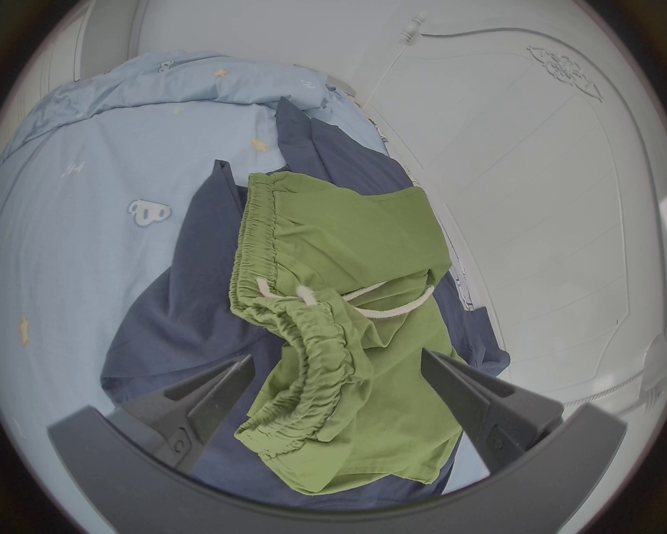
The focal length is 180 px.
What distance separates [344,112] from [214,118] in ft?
1.407

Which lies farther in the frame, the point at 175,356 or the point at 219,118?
the point at 219,118

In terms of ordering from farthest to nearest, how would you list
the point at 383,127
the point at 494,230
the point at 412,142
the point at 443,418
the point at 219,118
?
the point at 383,127
the point at 412,142
the point at 494,230
the point at 219,118
the point at 443,418

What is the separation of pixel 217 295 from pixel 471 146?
57.3 cm

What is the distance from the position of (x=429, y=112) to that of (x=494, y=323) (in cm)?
61.1

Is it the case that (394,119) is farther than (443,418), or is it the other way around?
(394,119)

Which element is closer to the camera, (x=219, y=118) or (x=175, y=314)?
(x=175, y=314)

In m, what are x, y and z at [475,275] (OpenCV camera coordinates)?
(0.336, 0.020, 0.354)

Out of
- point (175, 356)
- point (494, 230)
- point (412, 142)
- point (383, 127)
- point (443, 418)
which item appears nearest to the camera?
point (175, 356)

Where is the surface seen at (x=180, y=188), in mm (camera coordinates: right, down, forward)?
(-182, -93, 164)

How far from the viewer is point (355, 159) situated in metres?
0.343

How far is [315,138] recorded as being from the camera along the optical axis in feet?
1.029

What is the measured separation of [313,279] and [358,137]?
464mm

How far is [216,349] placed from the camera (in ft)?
0.411

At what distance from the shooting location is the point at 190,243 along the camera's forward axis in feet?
0.458

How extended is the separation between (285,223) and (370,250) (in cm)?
9.5

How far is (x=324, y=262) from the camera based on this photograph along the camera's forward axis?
0.173 meters

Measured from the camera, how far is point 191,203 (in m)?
0.156

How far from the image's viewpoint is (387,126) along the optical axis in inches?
21.99

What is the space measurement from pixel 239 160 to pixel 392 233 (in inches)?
9.36

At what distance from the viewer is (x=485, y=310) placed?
32.4cm

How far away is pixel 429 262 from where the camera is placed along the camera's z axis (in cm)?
20.0

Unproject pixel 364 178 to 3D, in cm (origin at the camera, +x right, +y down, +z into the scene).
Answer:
(6.2, -17.2, 32.3)
